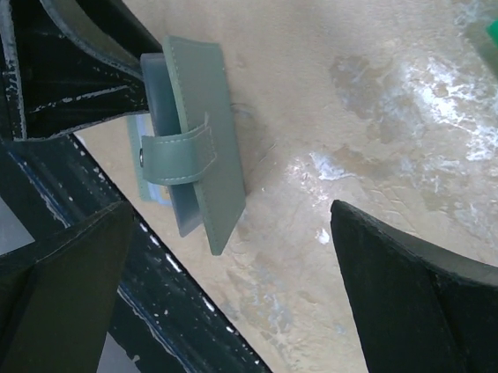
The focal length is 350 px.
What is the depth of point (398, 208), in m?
0.206
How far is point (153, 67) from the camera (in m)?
0.152
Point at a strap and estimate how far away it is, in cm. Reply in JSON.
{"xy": [177, 159], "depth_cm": 14.8}
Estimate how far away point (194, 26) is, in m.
0.222
